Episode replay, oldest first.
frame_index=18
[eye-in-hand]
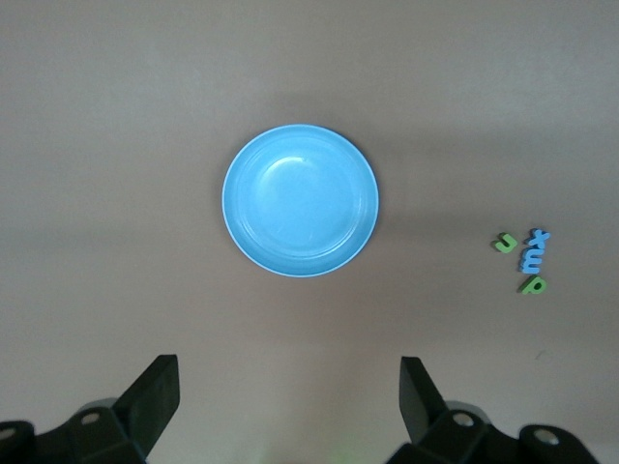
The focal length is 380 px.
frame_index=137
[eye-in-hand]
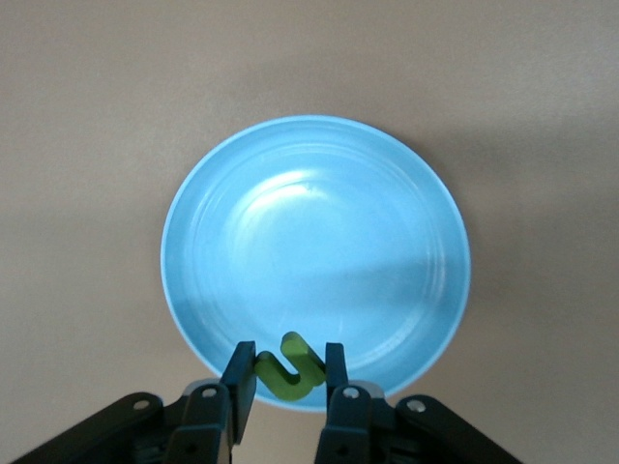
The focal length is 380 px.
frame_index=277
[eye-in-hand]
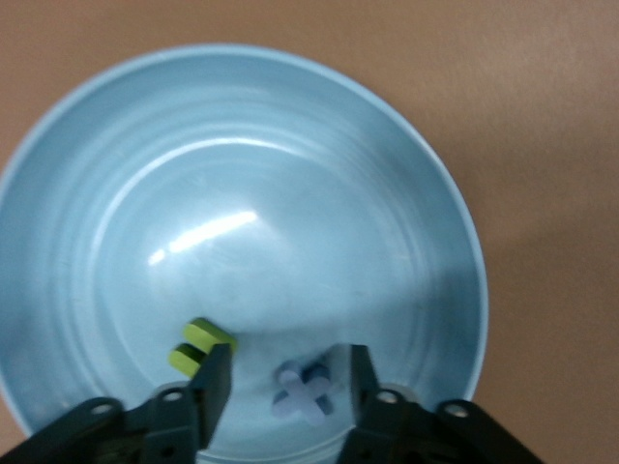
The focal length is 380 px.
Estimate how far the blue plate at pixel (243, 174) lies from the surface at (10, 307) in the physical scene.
11.3 centimetres.
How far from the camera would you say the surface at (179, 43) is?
15.9 centimetres.
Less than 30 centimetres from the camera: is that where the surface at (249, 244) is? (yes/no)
Yes.
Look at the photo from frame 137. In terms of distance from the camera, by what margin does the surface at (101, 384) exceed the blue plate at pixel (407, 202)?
6.5 centimetres.
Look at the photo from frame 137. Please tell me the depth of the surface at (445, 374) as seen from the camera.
27.6 centimetres.
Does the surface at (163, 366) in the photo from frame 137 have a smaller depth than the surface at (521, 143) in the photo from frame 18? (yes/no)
Yes.
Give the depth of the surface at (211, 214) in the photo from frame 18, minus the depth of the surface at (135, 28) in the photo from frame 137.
26.9 centimetres.
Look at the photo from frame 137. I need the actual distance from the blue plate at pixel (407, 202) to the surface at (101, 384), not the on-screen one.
28.4 centimetres.
